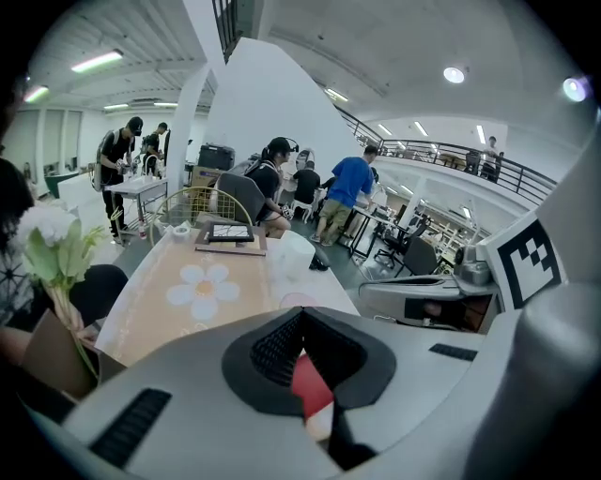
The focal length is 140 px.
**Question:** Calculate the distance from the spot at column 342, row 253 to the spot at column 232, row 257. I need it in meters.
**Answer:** 2.051 meters

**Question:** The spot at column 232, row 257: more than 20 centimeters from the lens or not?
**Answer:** yes

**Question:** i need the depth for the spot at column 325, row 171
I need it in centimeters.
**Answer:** 328.6 centimeters

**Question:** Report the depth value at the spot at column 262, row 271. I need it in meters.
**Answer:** 0.417 meters

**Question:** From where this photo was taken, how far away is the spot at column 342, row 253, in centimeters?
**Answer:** 226.2 centimeters

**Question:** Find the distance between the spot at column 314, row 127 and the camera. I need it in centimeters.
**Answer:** 269.2 centimeters

